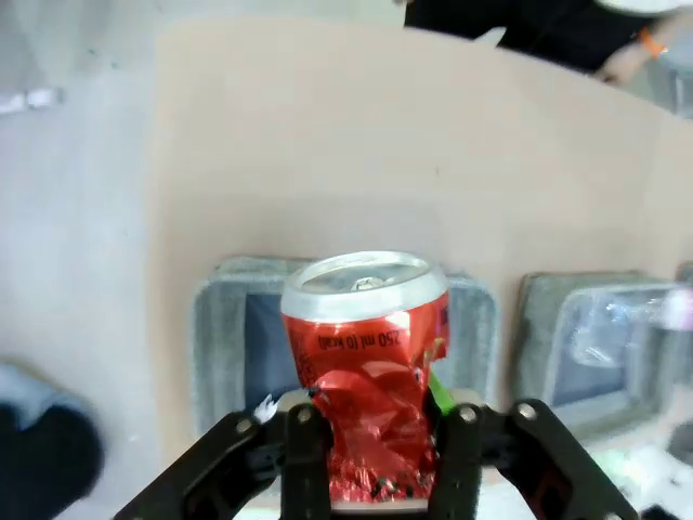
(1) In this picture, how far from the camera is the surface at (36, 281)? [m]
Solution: 1.059
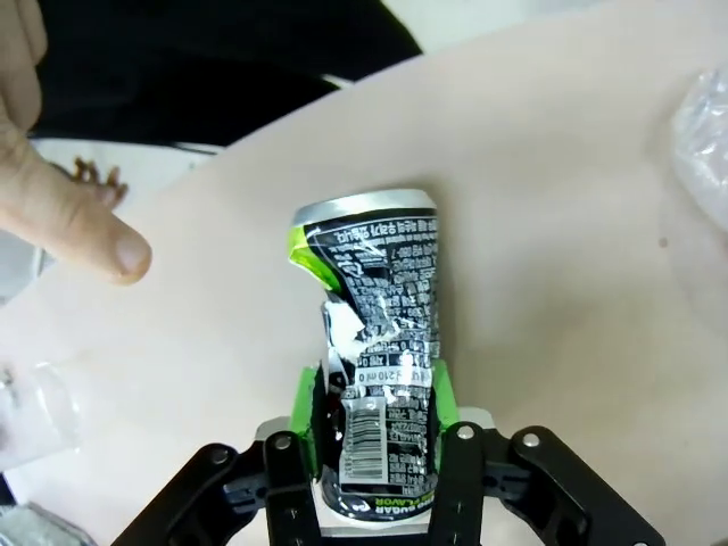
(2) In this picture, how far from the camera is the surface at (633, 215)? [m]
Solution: 0.128
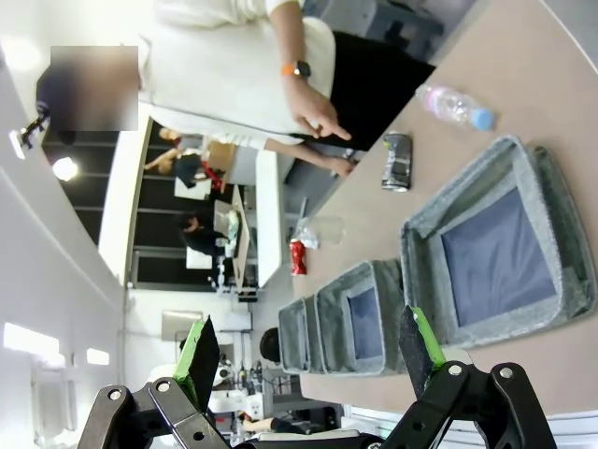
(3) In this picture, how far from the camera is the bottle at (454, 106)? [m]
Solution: 0.476
